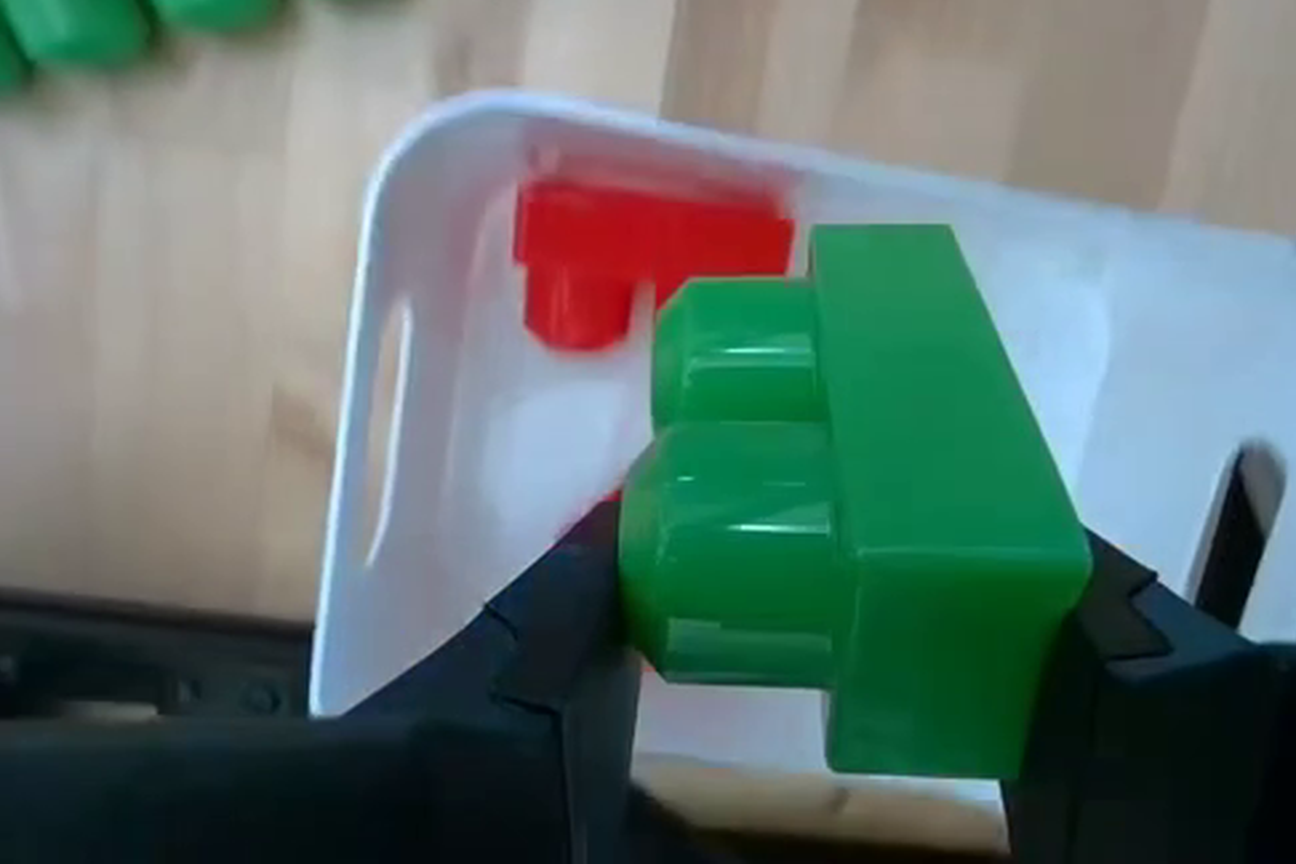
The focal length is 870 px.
Query: Gust hitting the green block seen at [854, 545] on its centre-facing side: would it move right or left in the photo?
A. left
B. right
Result: B
Query: Which way should the camera turn, left or right, for the white tray seen at [1198, 334] to still be visible after whatever is at the centre of the current view has left the frame?
A. right
B. left
Result: A
